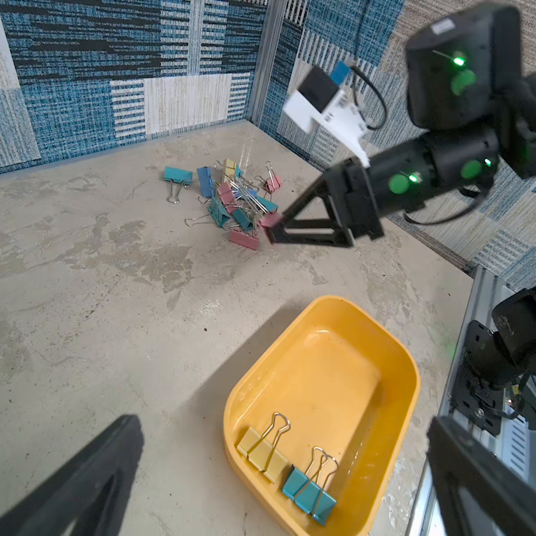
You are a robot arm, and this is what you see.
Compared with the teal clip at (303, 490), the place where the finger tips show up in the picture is higher.
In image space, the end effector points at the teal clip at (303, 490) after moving down.
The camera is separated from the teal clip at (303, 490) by 299 millimeters.
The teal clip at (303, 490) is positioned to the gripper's right.
